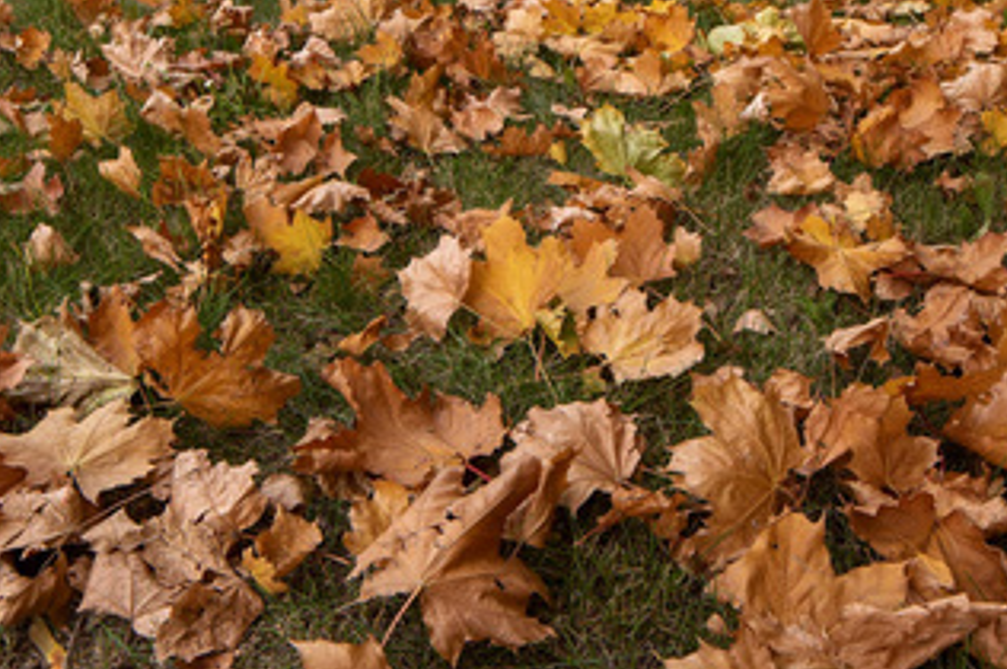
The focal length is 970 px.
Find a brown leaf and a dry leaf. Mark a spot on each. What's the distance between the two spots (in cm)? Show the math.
Brown leaf: pixel (399, 428), depth ≈ 78.6 cm
Dry leaf: pixel (87, 447), depth ≈ 76.2 cm
Difference in the image plane ≈ 24.5 cm
Depth difference = 78.6 - 76.2 = 2.4 cm
Distance = √(difference in the image plane² + depth difference²) = √(24.5² + 2.4²) = 24.6 cm
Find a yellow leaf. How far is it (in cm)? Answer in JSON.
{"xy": [514, 278], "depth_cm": 88.3}
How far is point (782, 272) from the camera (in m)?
1.023
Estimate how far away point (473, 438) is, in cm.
78.7
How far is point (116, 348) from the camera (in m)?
0.854
